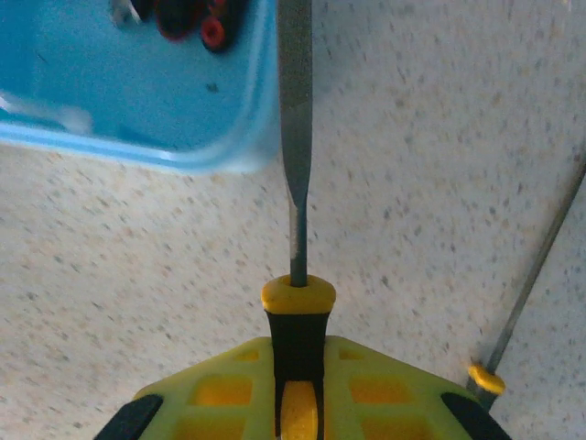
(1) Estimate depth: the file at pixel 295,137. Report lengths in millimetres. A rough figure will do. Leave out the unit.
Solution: 76
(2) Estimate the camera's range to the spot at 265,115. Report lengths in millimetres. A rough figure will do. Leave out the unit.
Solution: 106
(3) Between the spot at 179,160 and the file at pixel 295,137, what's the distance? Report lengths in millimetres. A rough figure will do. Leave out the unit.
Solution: 47
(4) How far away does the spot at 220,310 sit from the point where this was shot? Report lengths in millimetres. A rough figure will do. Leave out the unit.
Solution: 181
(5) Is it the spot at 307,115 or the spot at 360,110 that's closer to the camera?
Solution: spot at 307,115
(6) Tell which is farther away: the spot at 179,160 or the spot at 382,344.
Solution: spot at 382,344
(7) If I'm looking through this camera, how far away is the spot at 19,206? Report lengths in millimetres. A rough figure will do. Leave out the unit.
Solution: 194
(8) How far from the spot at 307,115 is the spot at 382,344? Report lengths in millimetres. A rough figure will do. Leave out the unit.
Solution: 132
